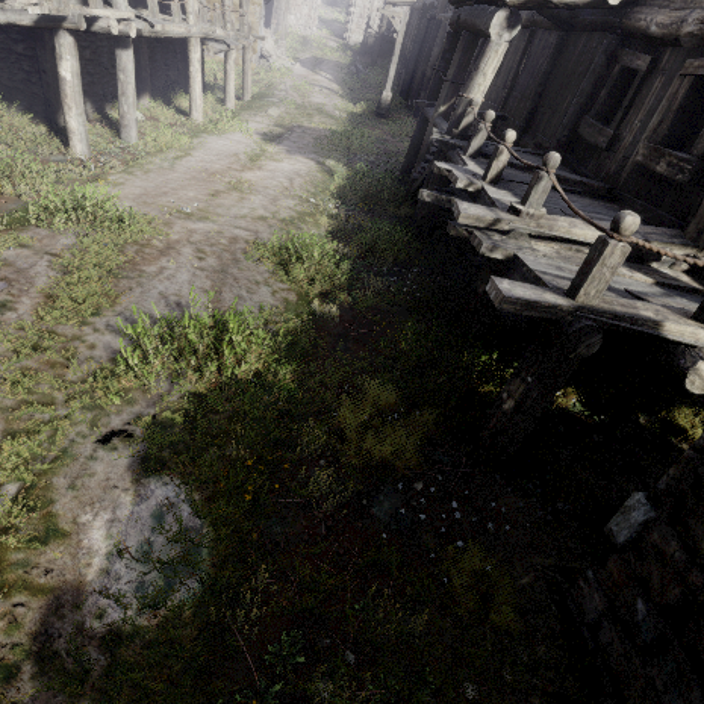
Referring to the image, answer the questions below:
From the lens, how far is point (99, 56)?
540 inches

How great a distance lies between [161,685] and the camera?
279cm

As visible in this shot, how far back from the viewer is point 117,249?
690 cm

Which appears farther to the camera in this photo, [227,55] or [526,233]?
[227,55]

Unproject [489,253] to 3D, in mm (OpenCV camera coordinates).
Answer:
(1512, -1101, 5454)

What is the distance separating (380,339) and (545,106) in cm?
812

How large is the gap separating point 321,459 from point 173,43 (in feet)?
66.8

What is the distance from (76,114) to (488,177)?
29.0 feet

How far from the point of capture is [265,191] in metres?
10.8

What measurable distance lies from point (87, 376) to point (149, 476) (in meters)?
1.40

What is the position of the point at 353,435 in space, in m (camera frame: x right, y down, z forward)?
(0.00, 0.80, 4.73)

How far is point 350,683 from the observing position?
3.14 metres

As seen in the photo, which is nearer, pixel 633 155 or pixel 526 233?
pixel 526 233

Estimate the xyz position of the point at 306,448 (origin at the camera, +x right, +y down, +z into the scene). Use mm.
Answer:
(-458, 937, 4717)

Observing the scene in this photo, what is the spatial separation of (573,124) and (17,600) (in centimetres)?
1111

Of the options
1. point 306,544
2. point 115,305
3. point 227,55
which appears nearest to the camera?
point 306,544

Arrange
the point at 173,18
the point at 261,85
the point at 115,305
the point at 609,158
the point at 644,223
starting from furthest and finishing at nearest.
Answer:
the point at 261,85, the point at 173,18, the point at 609,158, the point at 644,223, the point at 115,305

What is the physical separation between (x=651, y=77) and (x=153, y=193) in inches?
345

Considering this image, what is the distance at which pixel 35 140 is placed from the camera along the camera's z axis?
1044 cm

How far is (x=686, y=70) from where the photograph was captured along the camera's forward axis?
6.80m

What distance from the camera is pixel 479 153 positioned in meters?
8.82

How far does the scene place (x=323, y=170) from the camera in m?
13.6

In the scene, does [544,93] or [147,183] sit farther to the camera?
[544,93]
